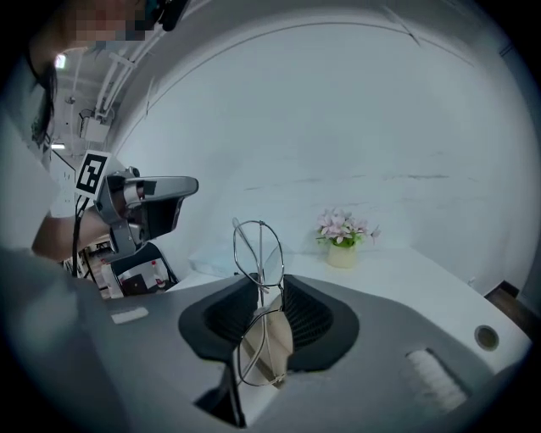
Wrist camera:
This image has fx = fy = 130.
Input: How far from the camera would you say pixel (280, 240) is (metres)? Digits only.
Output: 0.568
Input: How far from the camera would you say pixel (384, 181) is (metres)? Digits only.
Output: 0.390
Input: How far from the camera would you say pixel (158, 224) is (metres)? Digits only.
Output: 0.171
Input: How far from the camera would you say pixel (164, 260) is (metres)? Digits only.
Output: 0.907
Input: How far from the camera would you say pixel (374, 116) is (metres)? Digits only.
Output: 0.351
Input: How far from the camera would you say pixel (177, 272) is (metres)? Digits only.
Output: 0.900
